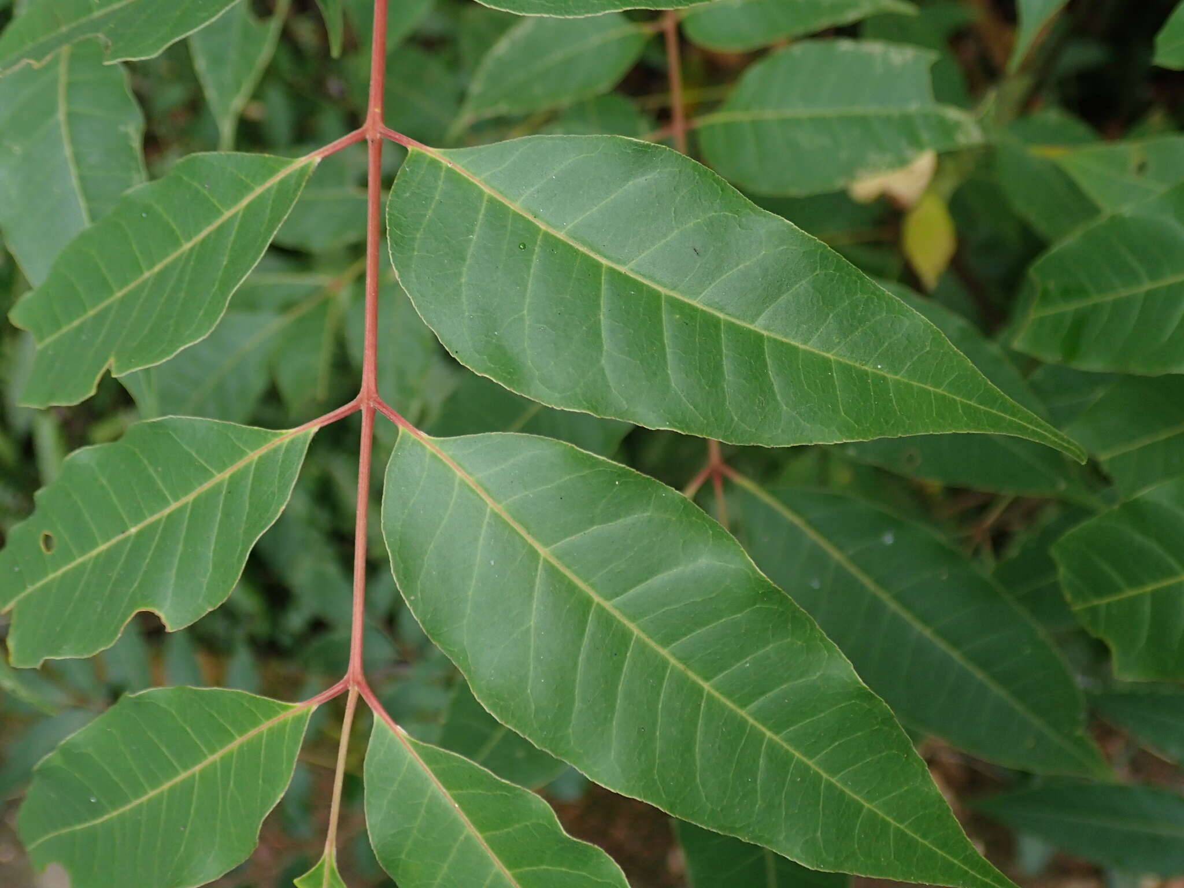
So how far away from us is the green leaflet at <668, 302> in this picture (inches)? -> 6.8 inches.
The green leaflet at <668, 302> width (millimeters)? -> 36 millimeters.
